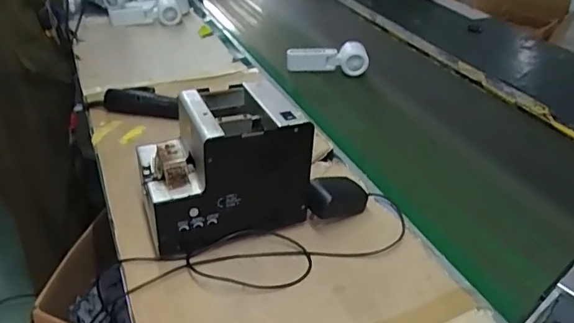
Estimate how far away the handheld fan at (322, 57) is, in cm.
100.4
